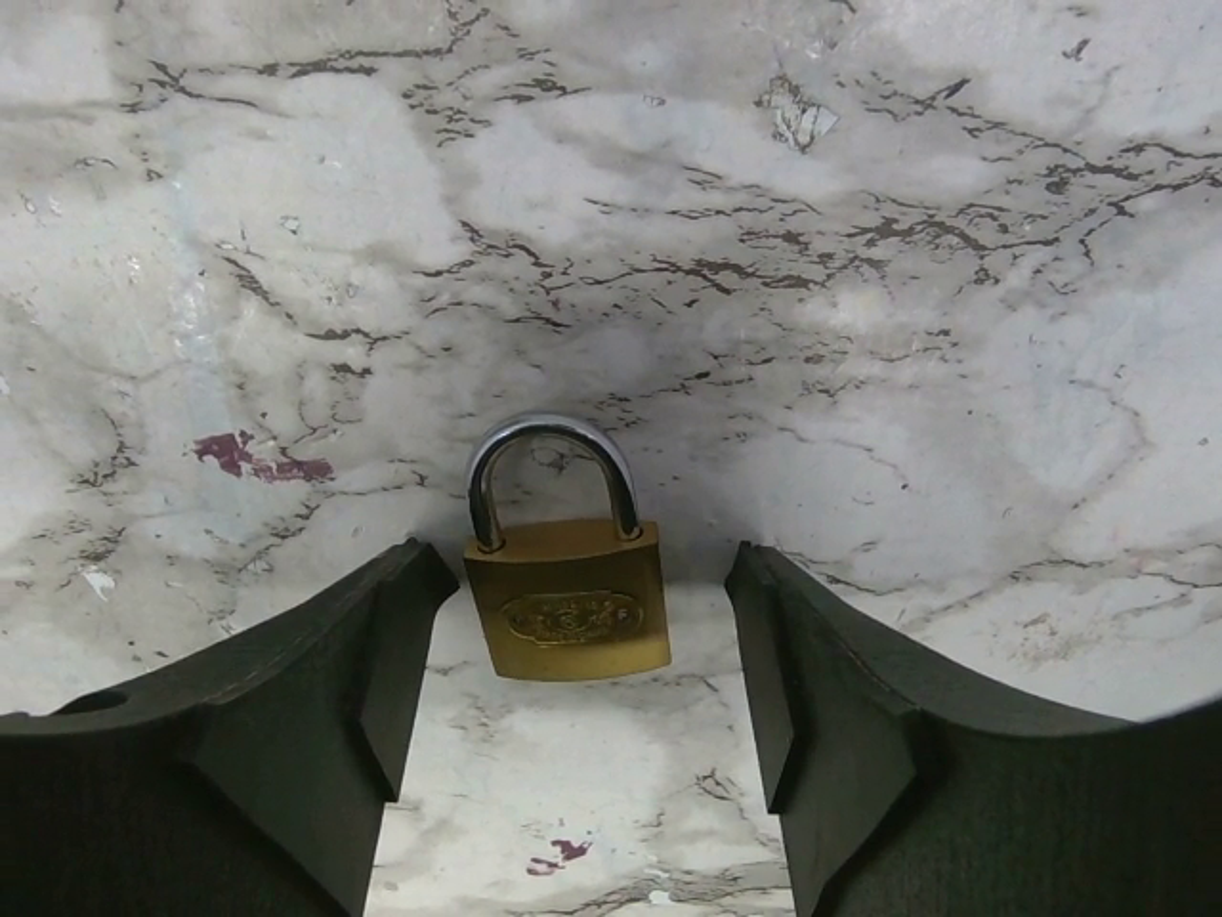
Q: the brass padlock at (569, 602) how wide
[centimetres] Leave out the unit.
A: 3.7
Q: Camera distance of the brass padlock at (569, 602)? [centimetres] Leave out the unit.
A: 14.6
